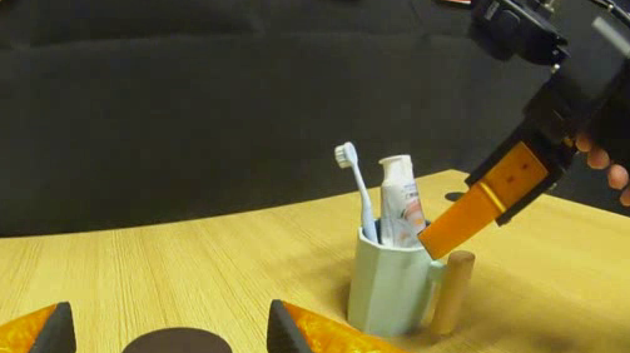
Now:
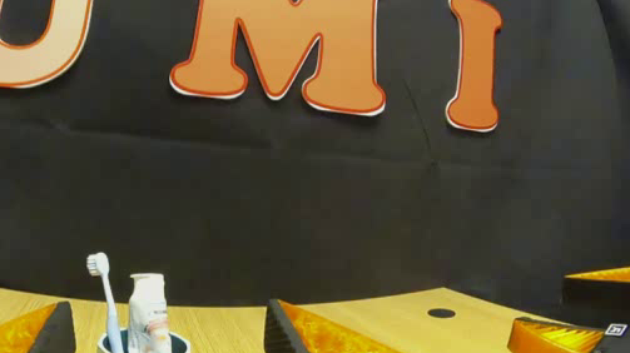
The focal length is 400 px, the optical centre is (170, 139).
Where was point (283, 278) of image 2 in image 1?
[294, 170]
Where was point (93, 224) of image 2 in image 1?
[77, 147]
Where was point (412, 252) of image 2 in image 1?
[417, 133]
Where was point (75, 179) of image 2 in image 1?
[50, 101]
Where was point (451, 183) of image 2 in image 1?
[445, 60]
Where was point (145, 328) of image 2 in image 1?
moved
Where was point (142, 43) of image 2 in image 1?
out of view
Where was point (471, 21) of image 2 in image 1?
out of view
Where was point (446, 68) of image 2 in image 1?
out of view
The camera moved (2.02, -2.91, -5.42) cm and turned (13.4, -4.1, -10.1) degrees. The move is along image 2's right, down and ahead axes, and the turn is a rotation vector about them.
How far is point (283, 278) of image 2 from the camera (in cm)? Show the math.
In image 1: (294, 170)
Lens distortion: too large to triangulate
Estimated depth ~ 63.7 cm
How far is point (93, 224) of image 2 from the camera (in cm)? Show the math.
In image 1: (77, 147)
Lens distortion: too large to triangulate
Estimated depth ~ 62.9 cm
